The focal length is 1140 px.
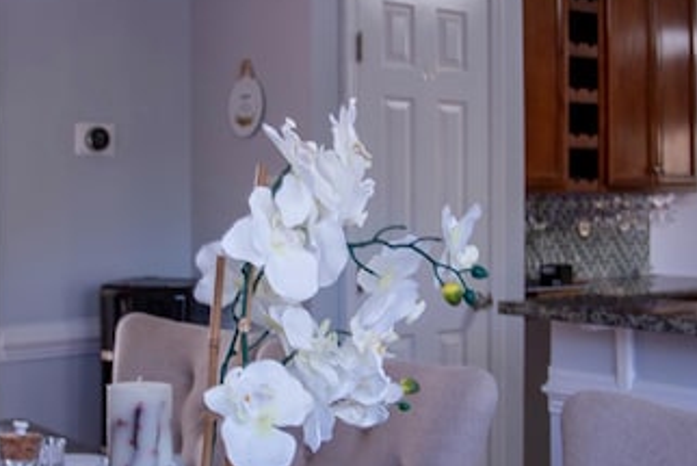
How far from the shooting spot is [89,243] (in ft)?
13.0

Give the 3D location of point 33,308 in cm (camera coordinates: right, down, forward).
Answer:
(-107, 26, 382)

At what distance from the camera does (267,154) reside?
12.6 feet

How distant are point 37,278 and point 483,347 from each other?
5.24ft

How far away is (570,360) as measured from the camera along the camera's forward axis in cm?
275

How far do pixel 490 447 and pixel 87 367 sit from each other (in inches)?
58.2

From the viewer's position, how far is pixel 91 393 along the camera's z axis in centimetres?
397

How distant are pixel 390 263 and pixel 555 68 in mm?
3967

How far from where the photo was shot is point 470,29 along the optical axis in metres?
4.08

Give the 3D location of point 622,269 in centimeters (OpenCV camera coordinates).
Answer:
(132, 18, 556)

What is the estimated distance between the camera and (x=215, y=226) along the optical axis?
409 centimetres

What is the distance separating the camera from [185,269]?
4237mm

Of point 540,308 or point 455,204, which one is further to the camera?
point 455,204

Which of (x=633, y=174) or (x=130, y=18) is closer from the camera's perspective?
(x=130, y=18)

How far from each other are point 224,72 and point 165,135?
13.1 inches

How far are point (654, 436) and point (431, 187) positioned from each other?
256 centimetres

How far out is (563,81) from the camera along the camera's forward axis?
4.79 meters

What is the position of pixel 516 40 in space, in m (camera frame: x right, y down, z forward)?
(0.61, -0.70, 4.22)

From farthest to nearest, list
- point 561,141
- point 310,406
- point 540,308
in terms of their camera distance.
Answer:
point 561,141, point 540,308, point 310,406

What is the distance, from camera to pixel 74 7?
3.91 meters

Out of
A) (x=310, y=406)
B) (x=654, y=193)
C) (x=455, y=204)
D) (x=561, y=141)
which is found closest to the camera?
(x=310, y=406)

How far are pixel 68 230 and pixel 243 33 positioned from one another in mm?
911

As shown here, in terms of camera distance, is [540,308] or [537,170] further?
[537,170]
